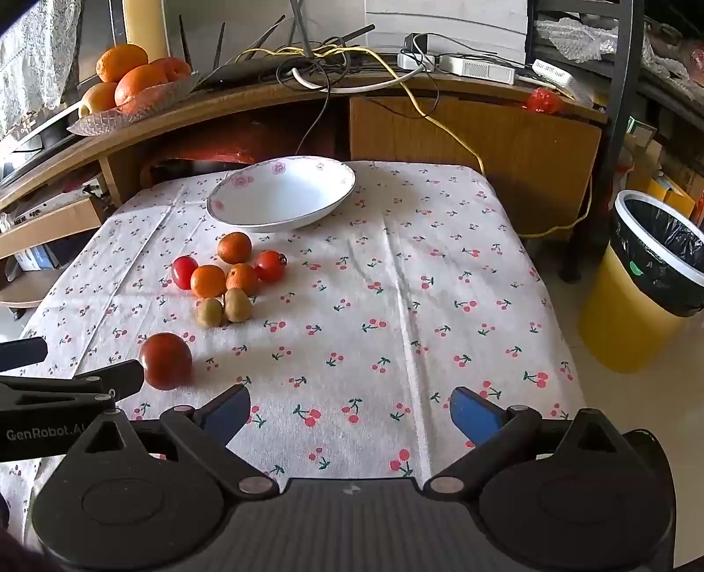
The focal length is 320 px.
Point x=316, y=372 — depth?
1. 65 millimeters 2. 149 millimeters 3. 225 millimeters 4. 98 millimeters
3.
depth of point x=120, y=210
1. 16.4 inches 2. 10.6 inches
1.
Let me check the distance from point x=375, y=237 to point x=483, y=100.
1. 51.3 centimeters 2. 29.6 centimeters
2.
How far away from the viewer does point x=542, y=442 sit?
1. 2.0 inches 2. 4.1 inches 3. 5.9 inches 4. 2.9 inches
4.
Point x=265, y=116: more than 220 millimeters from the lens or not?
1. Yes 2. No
1.
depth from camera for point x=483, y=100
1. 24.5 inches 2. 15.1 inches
2.
